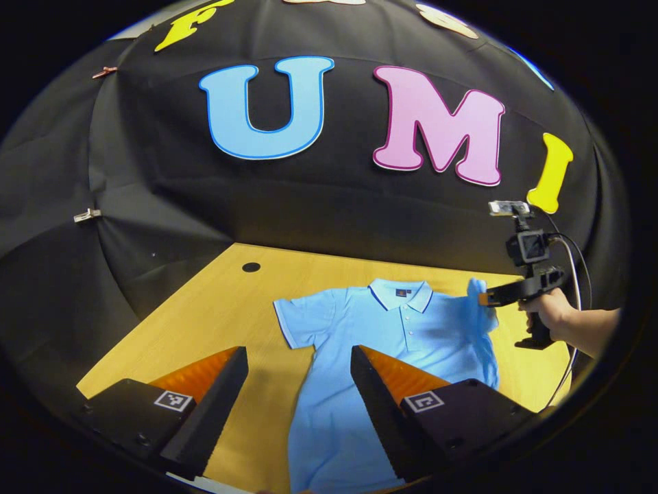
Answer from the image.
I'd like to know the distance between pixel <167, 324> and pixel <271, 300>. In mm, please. 243
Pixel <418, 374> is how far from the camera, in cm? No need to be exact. 10
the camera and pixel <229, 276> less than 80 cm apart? yes
